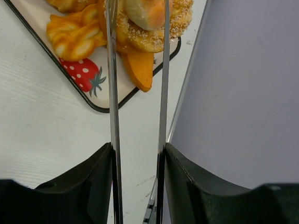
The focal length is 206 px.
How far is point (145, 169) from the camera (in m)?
0.419
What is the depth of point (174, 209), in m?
0.102
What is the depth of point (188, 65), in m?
0.508
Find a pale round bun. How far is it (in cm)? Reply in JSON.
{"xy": [146, 7], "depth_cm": 21.1}
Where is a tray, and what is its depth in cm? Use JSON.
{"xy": [32, 15], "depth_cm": 30.1}
